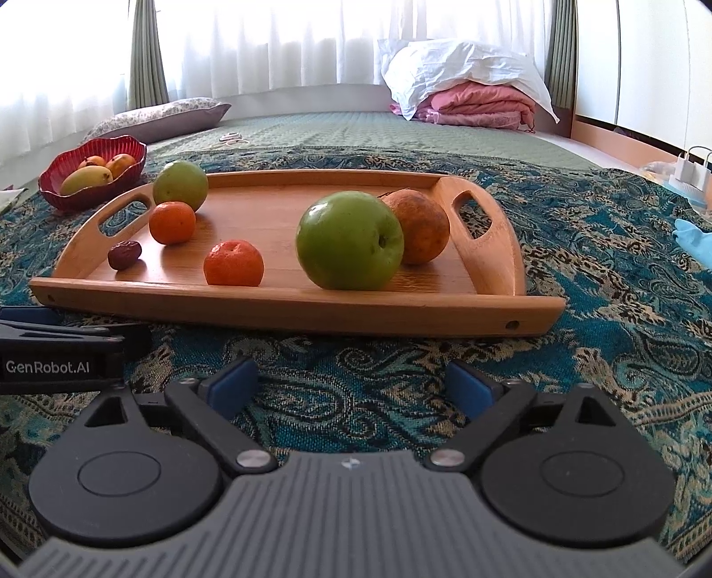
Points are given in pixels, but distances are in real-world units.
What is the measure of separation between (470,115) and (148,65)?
1.598 meters

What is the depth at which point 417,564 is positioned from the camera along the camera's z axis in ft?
0.106

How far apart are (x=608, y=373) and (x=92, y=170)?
0.653 meters

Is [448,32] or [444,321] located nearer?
[444,321]

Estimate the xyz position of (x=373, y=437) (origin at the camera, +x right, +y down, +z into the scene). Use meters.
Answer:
(0.009, 0.062, 0.122)

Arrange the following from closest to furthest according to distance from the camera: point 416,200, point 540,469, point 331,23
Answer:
point 540,469
point 416,200
point 331,23

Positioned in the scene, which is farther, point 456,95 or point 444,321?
point 456,95

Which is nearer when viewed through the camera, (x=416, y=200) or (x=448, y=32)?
(x=416, y=200)

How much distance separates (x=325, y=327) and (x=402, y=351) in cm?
4.1

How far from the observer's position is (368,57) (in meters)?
1.362

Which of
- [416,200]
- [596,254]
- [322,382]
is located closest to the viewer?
[322,382]

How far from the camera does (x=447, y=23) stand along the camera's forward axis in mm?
1242

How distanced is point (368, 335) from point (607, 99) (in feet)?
5.092

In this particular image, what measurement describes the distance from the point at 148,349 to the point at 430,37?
1773 mm

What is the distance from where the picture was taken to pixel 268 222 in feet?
0.933

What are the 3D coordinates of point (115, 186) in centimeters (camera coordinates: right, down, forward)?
(-37.4, -15.5, 41.4)

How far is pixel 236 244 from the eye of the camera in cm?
18.4

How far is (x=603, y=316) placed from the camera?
17.7 centimetres

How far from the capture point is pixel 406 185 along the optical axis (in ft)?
1.209

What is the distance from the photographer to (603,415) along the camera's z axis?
63 millimetres

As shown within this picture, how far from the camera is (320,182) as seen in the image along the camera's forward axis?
1.220 ft

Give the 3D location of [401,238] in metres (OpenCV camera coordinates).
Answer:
(0.027, -0.024, 0.179)

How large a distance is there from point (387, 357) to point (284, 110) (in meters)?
1.707
